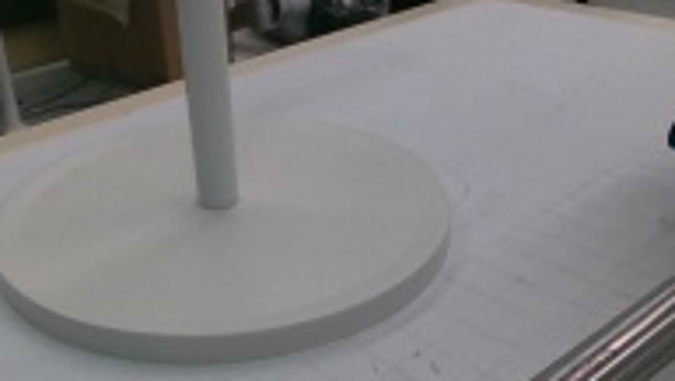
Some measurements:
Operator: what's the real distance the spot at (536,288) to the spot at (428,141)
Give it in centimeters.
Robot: Around 15.0 cm.
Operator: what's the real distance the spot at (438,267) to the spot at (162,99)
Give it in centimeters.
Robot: Around 27.4 cm.
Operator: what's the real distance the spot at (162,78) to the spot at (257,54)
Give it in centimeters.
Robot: Around 37.7 cm.
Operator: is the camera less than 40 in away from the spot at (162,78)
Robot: No
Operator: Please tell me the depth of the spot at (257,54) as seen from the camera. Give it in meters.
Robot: 2.538 m, roughly.
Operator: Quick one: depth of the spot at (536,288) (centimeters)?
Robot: Estimated at 31.2 cm.
